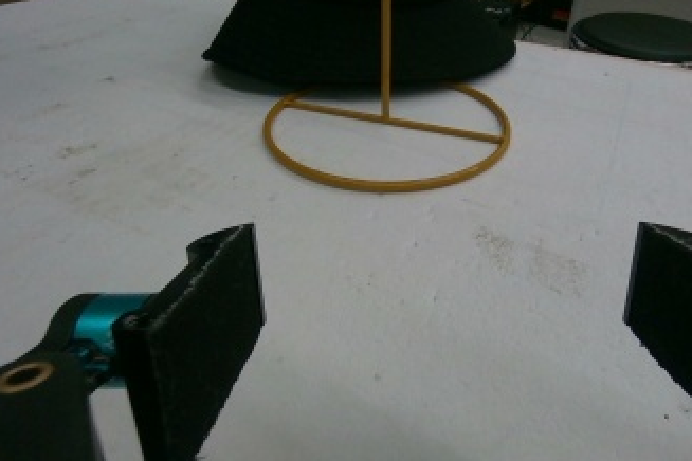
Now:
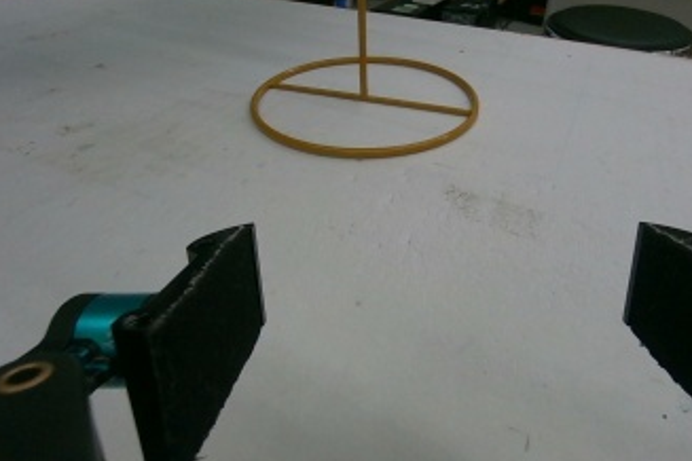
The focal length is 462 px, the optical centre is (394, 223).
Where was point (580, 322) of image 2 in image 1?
[638, 411]
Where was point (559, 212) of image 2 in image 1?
[606, 264]
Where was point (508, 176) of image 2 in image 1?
[546, 217]
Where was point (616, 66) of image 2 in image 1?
[659, 87]
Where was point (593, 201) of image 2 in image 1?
hidden
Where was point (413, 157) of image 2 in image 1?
[439, 192]
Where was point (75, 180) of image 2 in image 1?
[71, 212]
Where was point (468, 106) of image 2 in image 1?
[499, 132]
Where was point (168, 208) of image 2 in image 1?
[168, 248]
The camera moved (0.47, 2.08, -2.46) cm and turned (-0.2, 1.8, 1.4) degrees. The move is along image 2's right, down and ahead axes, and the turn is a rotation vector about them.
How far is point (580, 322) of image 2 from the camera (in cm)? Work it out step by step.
Same point in image 1: (638, 411)
Lens distortion: small
Without the rotation = (638, 411) rotated by (0.2, -1.8, -1.4) degrees = (624, 400)
Disparity in y = 400 − 322 = 78 px
Pixels from centre = 400 − 223 = 177 px
Depth = (focal length × move down − pixels from centre × move ahead) / disparity = (462 × 2.08 − 177 × (-2.46)) / 78 = (960.96 − (-435.42)) / 78 = 1396.38 / 78 = 17.9 cm
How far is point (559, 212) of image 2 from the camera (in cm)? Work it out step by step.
Same point in image 1: (606, 264)
Lens distortion: small
Without the rotation = (606, 264) rotated by (0.2, -1.8, -1.4) degrees = (590, 257)
Disparity in y = 257 − 212 = 45 px
Pixels from centre = 257 − 223 = 34 px
Depth = (focal length × move down − pixels from centre × move ahead) / disparity = (462 × 2.08 − 34 × (-2.46)) / 45 = (960.96 − (-83.64)) / 45 = 1044.6 / 45 = 23.2 cm
